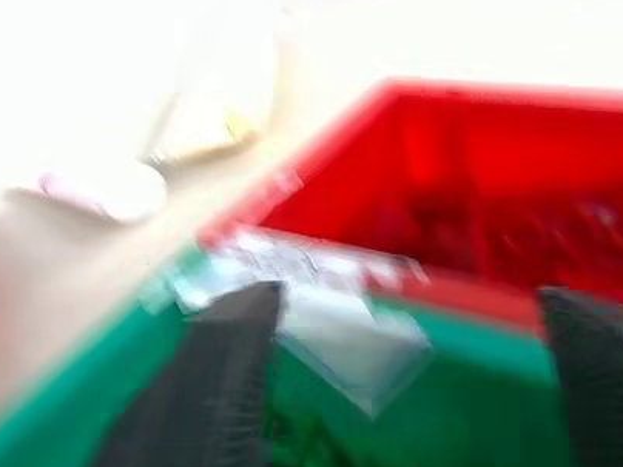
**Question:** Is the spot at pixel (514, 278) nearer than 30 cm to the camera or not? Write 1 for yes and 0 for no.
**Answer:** 1

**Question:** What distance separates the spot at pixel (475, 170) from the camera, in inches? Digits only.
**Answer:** 10

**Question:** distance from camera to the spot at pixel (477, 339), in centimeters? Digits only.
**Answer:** 14

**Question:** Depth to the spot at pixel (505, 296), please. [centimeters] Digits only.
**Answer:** 14

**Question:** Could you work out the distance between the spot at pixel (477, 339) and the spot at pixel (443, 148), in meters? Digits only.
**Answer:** 0.14

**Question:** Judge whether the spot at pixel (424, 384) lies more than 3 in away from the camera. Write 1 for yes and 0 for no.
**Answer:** 1

